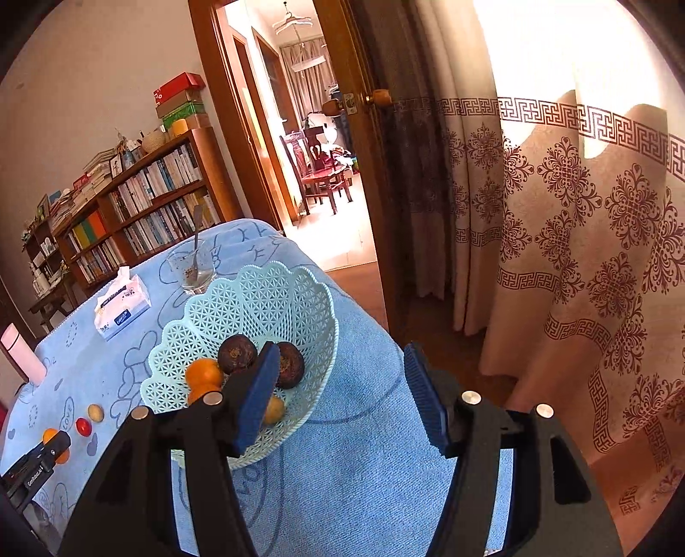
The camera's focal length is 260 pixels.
- What depth would a depth sensor at the camera report for the spot at (331, 200)?
[A] 267 centimetres
[B] 109 centimetres
[C] 170 centimetres
[D] 69 centimetres
- [A]
- Camera distance of the spot at (223, 369)?
[A] 44 centimetres
[B] 23 centimetres
- [B]
- The spot at (242, 420) is how far from the camera?
[A] 34 centimetres
[B] 12 centimetres
[C] 20 centimetres
[D] 7 centimetres
- [D]
- Depth estimate for the spot at (424, 169), please.
[A] 40 centimetres
[B] 420 centimetres
[C] 87 centimetres
[D] 191 centimetres
- [C]
- Quick sanity check: the spot at (173, 187) more than 200 centimetres out from the camera?
[A] Yes
[B] No
- [B]
